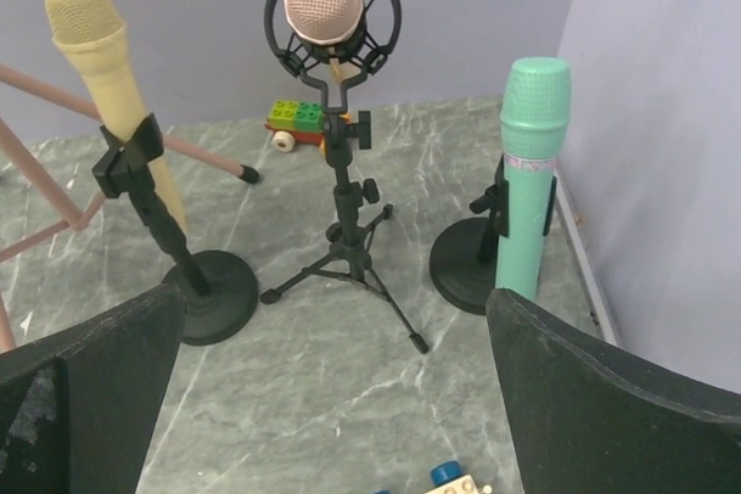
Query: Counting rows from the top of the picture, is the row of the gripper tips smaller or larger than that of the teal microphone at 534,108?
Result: Larger
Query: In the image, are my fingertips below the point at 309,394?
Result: Nope
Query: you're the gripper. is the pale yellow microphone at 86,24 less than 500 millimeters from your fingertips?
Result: Yep
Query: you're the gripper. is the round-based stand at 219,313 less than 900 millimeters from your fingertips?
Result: Yep
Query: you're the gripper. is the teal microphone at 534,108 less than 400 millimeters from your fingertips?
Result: Yep
